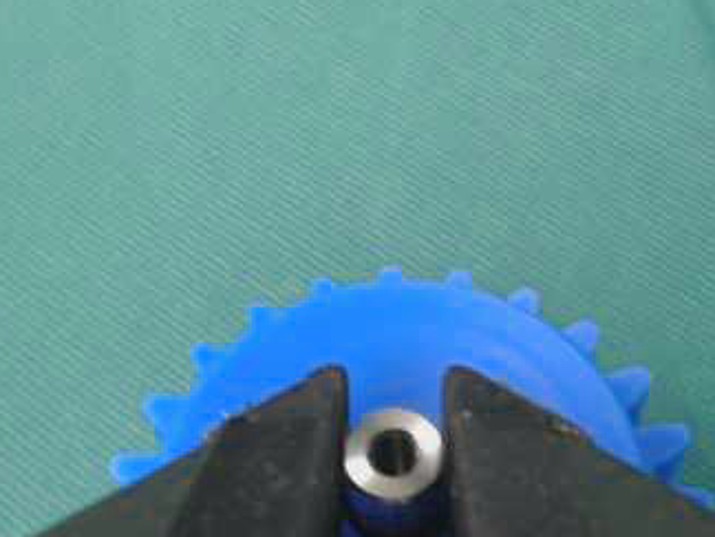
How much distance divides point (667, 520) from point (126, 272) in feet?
0.471

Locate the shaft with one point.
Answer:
(396,454)

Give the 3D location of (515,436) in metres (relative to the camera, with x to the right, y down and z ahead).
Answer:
(0.014, 0.015, 0.127)

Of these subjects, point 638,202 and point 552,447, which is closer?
point 552,447

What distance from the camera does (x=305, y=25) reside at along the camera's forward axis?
25.9 centimetres

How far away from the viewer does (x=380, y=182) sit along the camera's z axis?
242 millimetres

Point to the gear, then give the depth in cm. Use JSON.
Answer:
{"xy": [413, 332], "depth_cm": 17.9}

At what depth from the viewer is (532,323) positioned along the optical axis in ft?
0.587

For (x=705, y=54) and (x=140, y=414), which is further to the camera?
(x=705, y=54)

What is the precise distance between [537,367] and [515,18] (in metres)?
0.099

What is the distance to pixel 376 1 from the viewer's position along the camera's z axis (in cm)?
26.1

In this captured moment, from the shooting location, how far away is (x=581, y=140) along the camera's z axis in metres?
0.244

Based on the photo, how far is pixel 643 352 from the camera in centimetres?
22.3

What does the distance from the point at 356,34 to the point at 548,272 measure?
58 mm

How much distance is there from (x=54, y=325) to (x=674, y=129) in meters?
0.108

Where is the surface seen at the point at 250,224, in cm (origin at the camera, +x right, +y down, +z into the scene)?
(-1.8, -0.7, 23.9)

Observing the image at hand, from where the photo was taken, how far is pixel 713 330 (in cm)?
22.5

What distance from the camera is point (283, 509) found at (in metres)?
0.109
